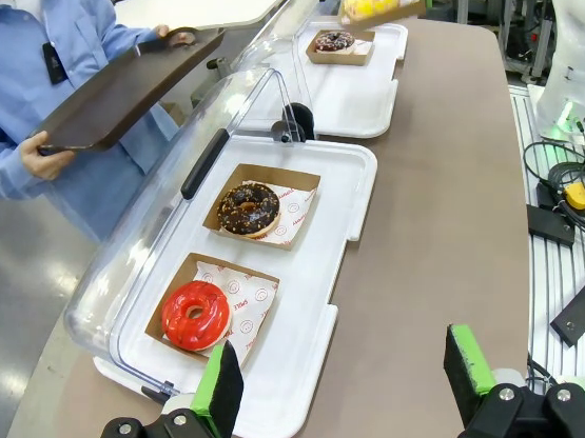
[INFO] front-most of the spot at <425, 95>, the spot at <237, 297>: The spot at <237, 297>
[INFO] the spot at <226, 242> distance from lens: 55 centimeters
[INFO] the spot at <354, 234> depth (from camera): 50 centimeters
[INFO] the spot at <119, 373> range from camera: 44 centimeters
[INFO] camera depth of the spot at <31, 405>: 126 centimeters
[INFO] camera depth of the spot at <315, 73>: 79 centimeters
